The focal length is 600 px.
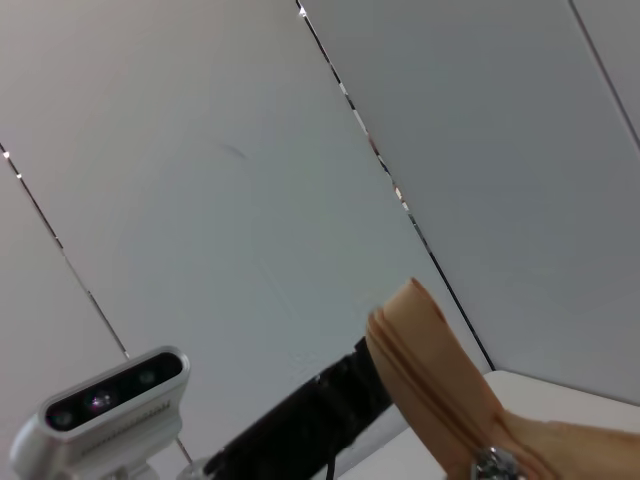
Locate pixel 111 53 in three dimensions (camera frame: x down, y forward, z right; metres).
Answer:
(-0.232, 0.752, -0.265)

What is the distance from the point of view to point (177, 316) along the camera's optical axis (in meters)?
0.76

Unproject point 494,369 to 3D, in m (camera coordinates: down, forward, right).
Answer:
(0.180, 0.854, 0.235)

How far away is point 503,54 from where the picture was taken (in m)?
0.54

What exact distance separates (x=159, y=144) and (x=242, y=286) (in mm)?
207

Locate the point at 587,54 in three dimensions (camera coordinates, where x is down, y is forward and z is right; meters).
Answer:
(-0.143, 0.467, 0.199)

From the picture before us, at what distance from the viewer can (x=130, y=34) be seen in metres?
0.76

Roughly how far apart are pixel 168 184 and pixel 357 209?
254 millimetres

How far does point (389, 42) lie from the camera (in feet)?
2.27

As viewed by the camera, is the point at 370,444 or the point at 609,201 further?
the point at 370,444

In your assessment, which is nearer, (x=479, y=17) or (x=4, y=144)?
(x=479, y=17)

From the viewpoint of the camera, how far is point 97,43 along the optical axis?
748 mm

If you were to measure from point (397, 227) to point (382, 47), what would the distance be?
25.4 centimetres

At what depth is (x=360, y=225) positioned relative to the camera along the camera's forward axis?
2.745ft

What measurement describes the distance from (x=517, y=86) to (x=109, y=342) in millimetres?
538

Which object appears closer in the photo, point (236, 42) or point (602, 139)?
point (602, 139)

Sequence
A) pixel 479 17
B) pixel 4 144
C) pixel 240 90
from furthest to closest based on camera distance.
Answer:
1. pixel 240 90
2. pixel 4 144
3. pixel 479 17

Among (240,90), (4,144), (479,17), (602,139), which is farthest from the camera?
(240,90)

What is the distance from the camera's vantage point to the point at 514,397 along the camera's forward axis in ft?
2.42

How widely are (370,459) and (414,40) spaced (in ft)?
1.67

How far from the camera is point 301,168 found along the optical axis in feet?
2.67

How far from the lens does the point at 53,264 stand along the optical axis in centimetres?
72.0

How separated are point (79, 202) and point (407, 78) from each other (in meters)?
0.41
